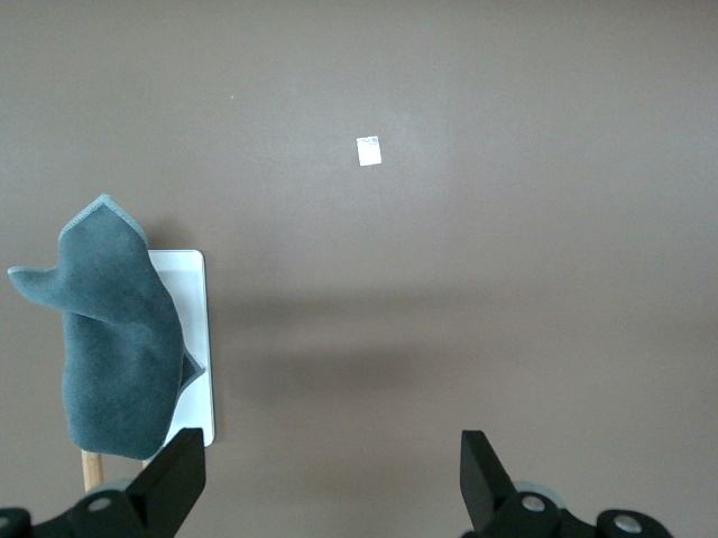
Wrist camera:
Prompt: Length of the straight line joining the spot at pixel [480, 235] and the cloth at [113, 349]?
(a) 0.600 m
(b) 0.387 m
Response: (b)

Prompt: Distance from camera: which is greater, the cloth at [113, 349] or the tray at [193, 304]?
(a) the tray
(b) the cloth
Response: (a)

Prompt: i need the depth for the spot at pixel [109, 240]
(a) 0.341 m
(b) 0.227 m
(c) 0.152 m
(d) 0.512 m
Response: (a)

